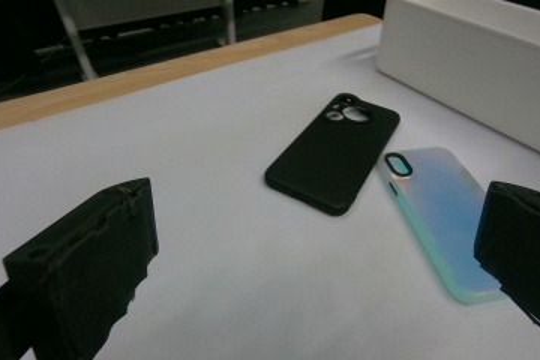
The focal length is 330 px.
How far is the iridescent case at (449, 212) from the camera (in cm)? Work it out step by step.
True size ≈ 14.1 cm
Edges: (413, 150), (499, 298)
Apparent size = √((499 − 413)² + (298 − 150)²) = 171 px
Distance = focal length × true size / apparent size = 330 × 14.1 / 171 = 27.2 cm
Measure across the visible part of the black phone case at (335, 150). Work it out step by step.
True size ≈ 7.4 cm
Edges: (303, 132), (369, 170)
Apparent size = √((369 − 303)² + (170 − 132)²) = 76 px
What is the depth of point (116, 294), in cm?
7.0
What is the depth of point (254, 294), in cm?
20.9
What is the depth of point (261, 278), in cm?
21.7
